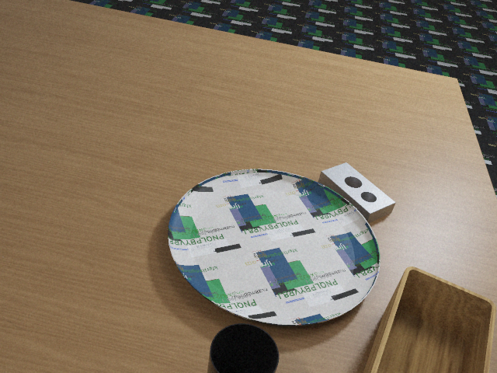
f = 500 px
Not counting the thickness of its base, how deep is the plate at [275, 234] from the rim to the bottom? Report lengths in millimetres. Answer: 15 mm
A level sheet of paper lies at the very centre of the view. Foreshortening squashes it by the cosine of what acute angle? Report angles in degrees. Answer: 51°
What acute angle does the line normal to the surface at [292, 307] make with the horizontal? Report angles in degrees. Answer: 89°
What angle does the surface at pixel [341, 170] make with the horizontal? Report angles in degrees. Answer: 0°
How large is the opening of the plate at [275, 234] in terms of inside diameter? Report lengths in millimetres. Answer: 268 mm
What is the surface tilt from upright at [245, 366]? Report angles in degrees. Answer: 1°
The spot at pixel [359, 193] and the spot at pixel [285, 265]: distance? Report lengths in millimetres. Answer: 177 mm
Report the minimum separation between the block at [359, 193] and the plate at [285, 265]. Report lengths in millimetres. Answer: 9 mm
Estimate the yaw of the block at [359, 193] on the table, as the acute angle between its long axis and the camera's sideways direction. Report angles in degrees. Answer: 55°
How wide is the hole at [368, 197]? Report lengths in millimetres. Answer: 23 mm
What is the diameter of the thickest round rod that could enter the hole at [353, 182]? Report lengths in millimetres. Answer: 27 mm
